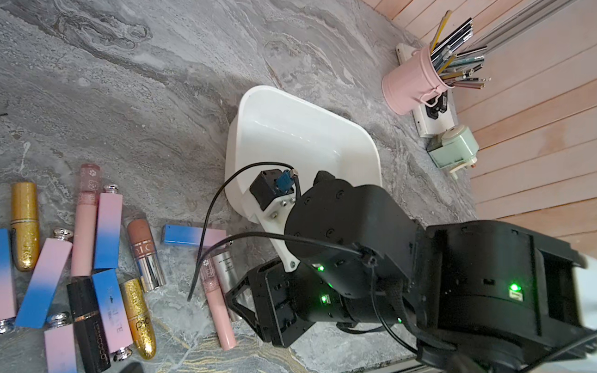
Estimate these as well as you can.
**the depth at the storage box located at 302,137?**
486mm

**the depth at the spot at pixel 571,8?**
729mm

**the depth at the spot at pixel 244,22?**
493mm

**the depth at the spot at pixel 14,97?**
300mm

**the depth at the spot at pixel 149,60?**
387mm

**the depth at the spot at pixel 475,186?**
862mm

